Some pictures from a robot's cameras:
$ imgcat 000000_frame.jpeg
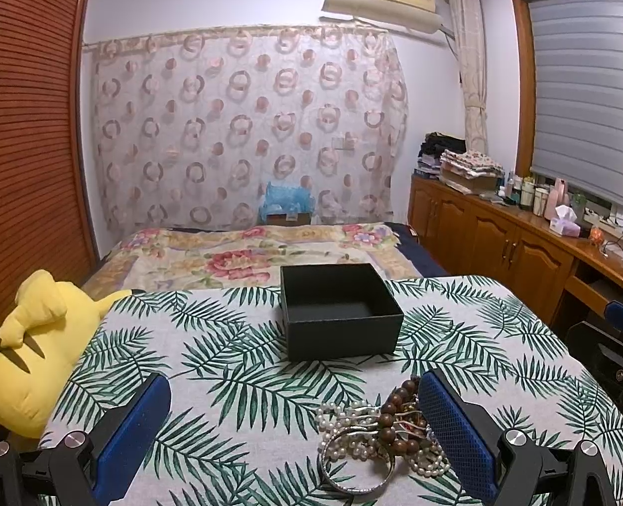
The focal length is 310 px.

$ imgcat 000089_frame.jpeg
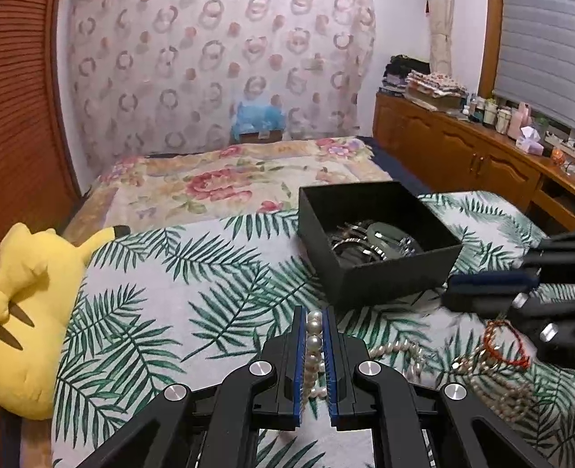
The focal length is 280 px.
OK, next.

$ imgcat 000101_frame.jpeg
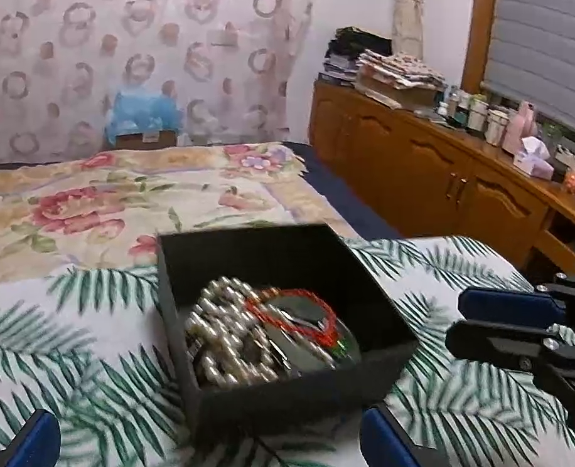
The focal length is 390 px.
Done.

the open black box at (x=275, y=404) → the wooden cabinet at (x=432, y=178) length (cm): 154
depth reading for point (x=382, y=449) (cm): 9
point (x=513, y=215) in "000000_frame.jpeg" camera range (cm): 136
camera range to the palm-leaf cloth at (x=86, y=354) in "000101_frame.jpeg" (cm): 22
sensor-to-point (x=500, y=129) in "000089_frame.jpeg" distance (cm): 124
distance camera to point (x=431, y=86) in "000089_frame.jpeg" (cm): 143
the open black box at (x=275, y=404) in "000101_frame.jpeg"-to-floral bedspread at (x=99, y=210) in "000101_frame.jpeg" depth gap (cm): 78
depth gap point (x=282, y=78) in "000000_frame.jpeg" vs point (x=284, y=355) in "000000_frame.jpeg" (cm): 157
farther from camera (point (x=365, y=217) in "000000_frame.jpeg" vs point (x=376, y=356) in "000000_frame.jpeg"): point (x=365, y=217) in "000000_frame.jpeg"
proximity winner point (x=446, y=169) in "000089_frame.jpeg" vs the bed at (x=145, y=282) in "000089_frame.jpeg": bed at (x=145, y=282) in "000089_frame.jpeg"
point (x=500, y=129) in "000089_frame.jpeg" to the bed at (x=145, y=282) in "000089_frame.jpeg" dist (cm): 189
